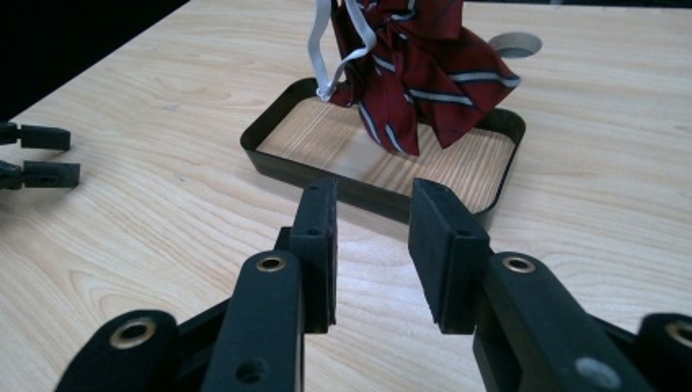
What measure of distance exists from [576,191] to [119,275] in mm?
324

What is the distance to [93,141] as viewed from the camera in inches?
15.25

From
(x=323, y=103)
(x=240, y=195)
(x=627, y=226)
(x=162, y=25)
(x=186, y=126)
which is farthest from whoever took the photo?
(x=162, y=25)

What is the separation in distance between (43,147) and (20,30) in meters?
0.428

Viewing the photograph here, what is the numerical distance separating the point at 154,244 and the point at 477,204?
23.8 centimetres

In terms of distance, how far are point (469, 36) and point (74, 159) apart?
40.2cm

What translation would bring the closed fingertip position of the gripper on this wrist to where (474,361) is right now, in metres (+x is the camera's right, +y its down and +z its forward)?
(0.057, 0.075, 0.067)

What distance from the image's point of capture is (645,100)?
0.267 meters

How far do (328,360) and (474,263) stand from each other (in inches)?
5.61

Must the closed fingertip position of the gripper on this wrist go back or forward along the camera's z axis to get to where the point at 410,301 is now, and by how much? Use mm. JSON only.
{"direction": "forward", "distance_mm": 93}

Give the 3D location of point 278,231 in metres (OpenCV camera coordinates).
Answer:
(-0.048, 0.025, 0.256)

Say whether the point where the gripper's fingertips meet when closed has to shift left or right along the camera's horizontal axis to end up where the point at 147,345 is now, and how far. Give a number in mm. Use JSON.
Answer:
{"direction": "left", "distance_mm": 40}

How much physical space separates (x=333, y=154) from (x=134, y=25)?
770 mm

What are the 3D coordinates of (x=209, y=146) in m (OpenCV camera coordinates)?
(-0.128, -0.048, 0.337)

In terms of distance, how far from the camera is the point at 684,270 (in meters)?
0.187

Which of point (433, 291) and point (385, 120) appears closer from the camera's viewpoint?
point (433, 291)

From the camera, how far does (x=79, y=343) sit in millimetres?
230

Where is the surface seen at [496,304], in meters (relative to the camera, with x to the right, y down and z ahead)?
(0.029, 0.021, 0.068)

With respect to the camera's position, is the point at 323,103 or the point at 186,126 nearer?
the point at 323,103

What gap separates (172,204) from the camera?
296 mm

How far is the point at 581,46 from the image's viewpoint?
322 millimetres

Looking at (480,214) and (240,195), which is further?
(240,195)

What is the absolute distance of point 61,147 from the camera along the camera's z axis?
380 mm

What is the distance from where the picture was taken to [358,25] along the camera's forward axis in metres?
0.212

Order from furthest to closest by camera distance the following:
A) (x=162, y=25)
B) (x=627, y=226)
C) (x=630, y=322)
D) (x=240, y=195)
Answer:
(x=162, y=25), (x=240, y=195), (x=627, y=226), (x=630, y=322)

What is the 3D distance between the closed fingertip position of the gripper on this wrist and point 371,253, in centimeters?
12.1

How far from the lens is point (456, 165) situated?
0.821 feet
